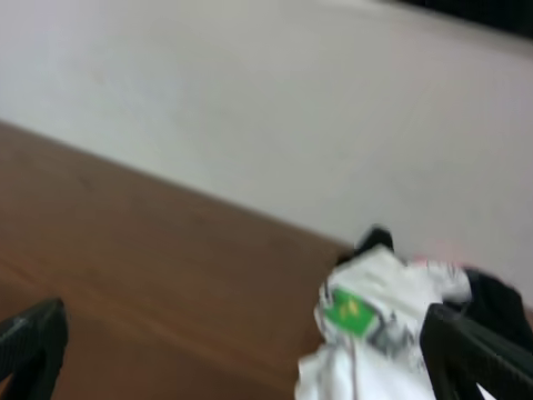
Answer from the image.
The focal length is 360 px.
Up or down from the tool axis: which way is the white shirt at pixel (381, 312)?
down
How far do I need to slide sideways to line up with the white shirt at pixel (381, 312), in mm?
right: 139 mm
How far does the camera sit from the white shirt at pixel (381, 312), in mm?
368 mm
